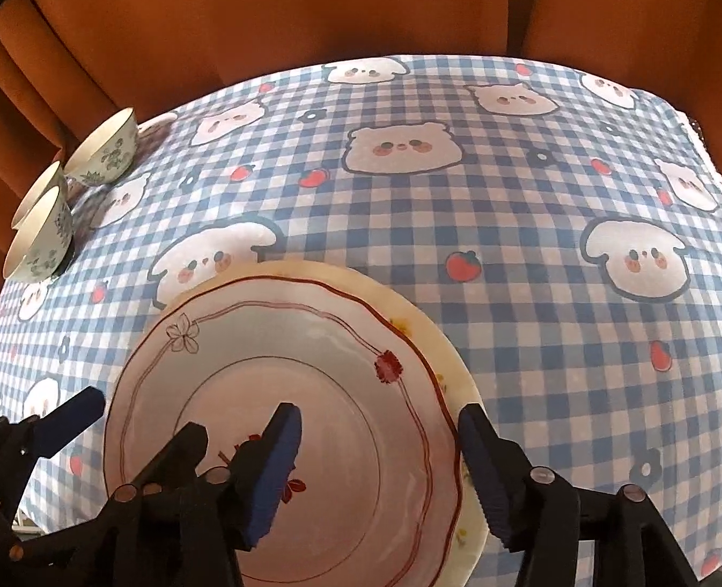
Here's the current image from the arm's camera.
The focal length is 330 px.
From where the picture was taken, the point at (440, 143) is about 0.264 m away.
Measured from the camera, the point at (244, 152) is 0.301 m away.
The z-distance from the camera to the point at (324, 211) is 0.240 m.
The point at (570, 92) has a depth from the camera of 0.303 m.
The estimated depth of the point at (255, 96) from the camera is 0.369 m.
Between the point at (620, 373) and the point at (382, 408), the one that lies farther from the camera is the point at (620, 373).
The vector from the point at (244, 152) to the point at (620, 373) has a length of 0.368 m.
